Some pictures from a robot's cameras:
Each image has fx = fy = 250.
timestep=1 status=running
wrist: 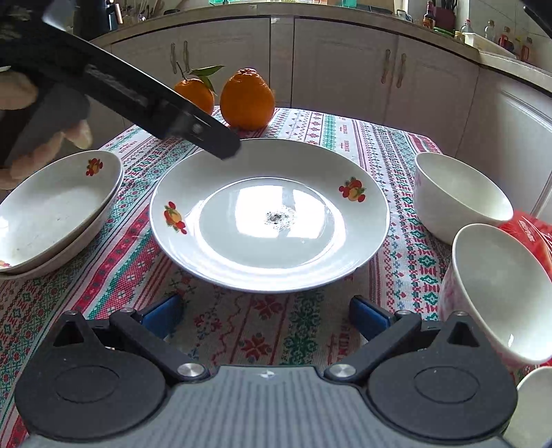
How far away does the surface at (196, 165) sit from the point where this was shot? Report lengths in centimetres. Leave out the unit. 22.4
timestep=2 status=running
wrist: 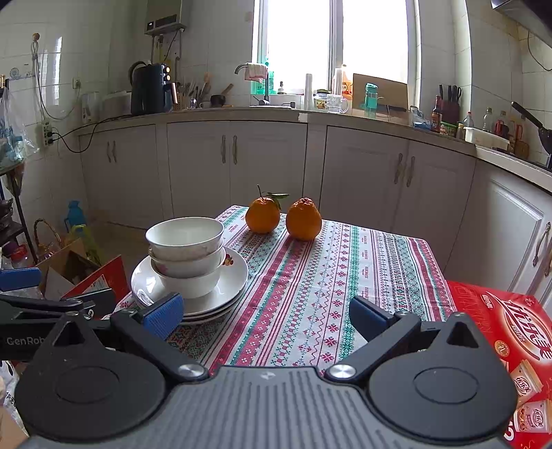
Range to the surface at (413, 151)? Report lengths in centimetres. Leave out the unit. 96.5
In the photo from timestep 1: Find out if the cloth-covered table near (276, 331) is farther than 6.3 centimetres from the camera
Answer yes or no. yes
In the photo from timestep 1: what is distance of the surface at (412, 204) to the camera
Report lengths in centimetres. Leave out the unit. 24.0
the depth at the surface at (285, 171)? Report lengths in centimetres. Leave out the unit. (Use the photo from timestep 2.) 117.7
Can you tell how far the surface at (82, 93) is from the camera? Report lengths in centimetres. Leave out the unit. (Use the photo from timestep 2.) 128.1
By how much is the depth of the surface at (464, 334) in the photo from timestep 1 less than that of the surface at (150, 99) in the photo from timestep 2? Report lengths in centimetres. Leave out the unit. 112.4
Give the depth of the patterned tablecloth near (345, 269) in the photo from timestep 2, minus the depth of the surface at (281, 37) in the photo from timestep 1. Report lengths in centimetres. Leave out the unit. -24.0
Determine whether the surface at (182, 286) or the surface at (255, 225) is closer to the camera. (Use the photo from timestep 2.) surface at (182, 286)
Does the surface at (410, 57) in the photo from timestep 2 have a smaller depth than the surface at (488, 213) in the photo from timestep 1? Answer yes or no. no
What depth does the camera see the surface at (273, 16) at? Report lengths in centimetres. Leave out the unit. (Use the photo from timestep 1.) 66.2
